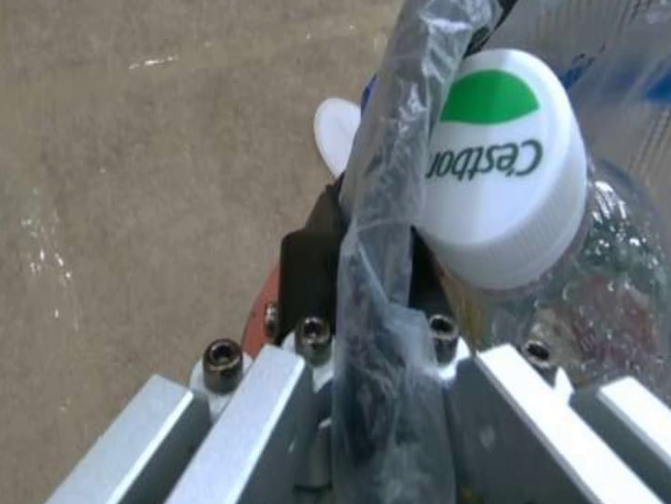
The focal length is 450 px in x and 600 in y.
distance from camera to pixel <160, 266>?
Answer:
Approximately 47.7 centimetres
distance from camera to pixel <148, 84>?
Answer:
Approximately 56.7 centimetres
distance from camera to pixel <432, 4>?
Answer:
Approximately 11.3 centimetres
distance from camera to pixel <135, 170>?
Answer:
Approximately 51.1 centimetres
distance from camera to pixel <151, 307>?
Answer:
Approximately 45.6 centimetres
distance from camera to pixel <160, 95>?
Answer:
Approximately 56.7 centimetres
